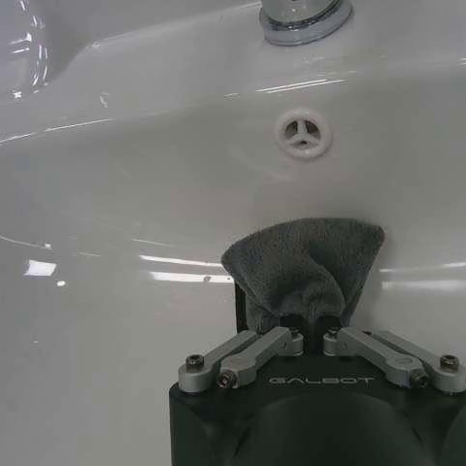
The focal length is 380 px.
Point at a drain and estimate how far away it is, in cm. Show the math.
Location: (301, 131)
Edges: (275, 133), (330, 133)
Span in pixels = 330 - 275 = 55 px
Real span ≈ 2.6 cm
Depth = focal length · real span / span in pixels = 380 · 2.6 / 55 = 18.0 cm
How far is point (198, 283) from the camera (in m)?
0.230
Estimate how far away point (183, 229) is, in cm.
22.0
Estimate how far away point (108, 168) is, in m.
0.209
